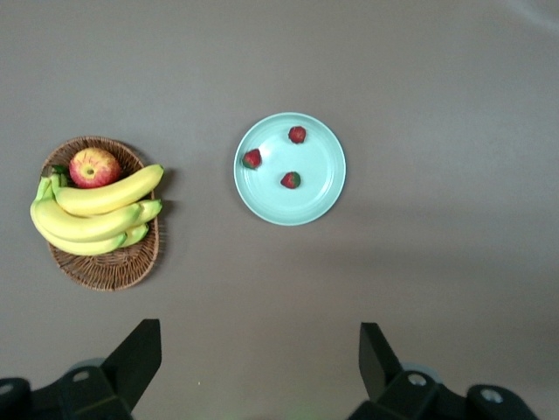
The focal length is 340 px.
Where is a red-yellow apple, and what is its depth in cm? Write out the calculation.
Pixel: (95, 166)
Opposite edges: (95, 148), (95, 187)
Apparent span = 187 - 148 = 39 px
Physical span ≈ 6.5 cm
Depth = focal length * physical span / apparent span = 340 * 6.5 / 39 = 56.7 cm
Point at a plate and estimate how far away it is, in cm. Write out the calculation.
Pixel: (308, 203)
Opposite edges: (250, 129), (329, 209)
Apparent span = sqrt((329 - 250)^2 + (209 - 129)^2) = 112 px
Physical span ≈ 20.1 cm
Depth = focal length * physical span / apparent span = 340 * 20.1 / 112 = 61.0 cm
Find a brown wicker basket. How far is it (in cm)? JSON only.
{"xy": [104, 262], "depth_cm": 64.2}
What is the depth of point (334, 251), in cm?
65.1
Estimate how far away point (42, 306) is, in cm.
66.2
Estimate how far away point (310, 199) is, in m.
0.63
